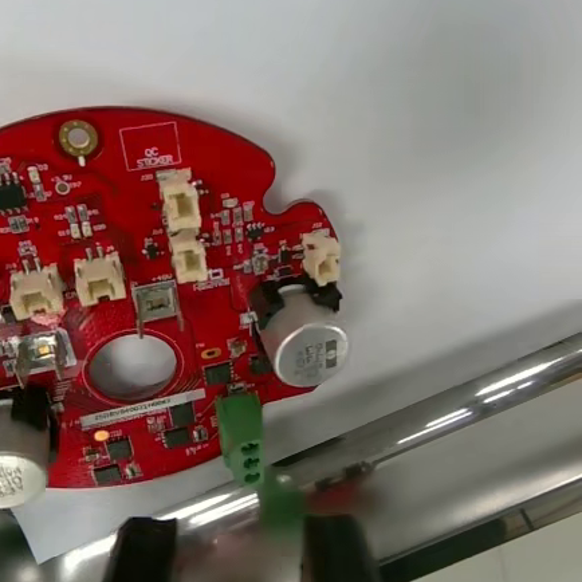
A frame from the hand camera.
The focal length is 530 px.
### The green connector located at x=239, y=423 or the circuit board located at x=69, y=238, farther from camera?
the green connector

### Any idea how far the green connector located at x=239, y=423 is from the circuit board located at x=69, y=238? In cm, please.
~5.5 centimetres

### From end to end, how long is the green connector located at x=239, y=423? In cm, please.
~2.0 centimetres

